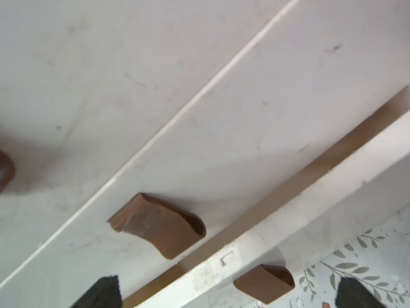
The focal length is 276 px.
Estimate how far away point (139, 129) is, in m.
0.084
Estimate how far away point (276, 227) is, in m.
0.134
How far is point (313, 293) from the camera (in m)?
0.183
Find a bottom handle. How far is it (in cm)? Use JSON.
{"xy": [262, 283], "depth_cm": 15.4}
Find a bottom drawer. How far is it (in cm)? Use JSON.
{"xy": [328, 191], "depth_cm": 12.5}
